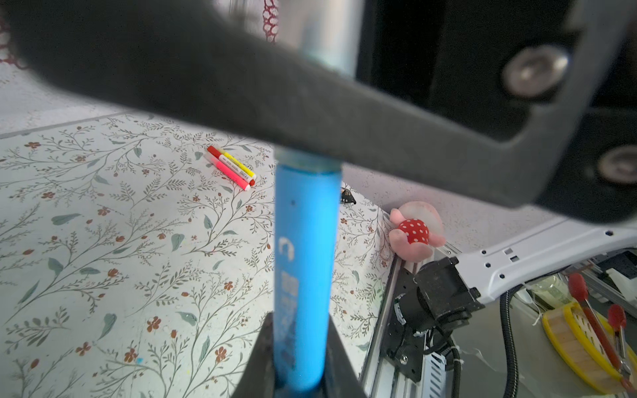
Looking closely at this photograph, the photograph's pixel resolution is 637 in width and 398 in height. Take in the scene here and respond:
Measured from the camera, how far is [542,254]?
0.939ft

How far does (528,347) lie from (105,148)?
995 mm

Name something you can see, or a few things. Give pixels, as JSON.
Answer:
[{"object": "pale bluish tube", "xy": [327, 33]}]

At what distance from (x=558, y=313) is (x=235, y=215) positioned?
0.802 metres

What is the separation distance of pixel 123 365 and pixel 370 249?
0.461 m

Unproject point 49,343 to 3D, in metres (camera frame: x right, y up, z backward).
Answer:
(-0.283, -0.156, -0.251)

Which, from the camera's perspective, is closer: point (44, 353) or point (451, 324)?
point (44, 353)

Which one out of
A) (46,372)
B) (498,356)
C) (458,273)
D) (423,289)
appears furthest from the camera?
(498,356)

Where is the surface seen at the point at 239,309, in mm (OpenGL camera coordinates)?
(-94, -162, -344)

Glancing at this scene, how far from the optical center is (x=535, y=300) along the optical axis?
61.1cm

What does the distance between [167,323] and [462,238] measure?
71.4 centimetres

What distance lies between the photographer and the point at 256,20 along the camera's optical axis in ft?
2.173

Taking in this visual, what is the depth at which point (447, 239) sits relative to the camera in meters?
0.647

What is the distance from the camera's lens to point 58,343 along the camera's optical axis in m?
0.253

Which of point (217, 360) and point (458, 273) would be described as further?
point (458, 273)

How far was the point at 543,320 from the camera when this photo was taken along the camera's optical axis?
558 mm

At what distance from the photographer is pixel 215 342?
30.6 centimetres

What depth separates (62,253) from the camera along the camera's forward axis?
1.018 feet
